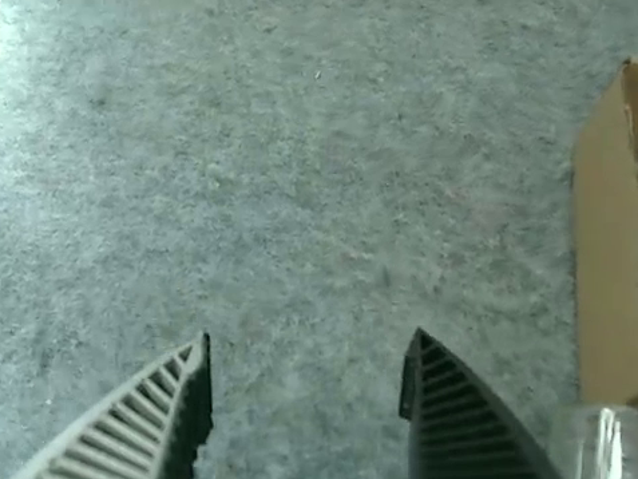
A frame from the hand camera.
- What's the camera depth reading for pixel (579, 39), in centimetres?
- 28.5 centimetres
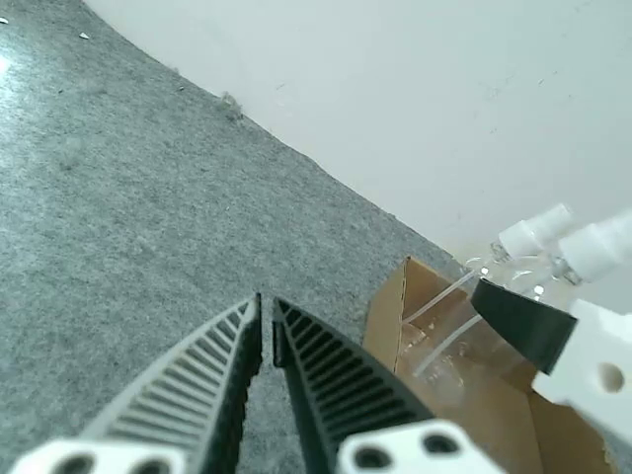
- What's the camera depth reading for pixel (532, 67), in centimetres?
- 38.6 centimetres
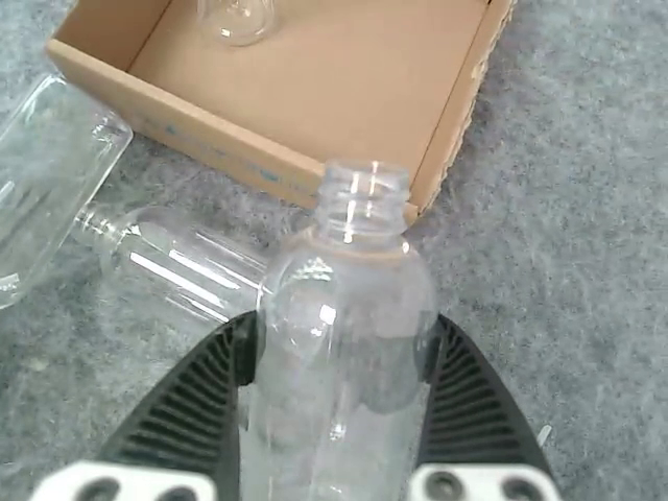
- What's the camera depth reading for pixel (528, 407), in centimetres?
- 22.9 centimetres
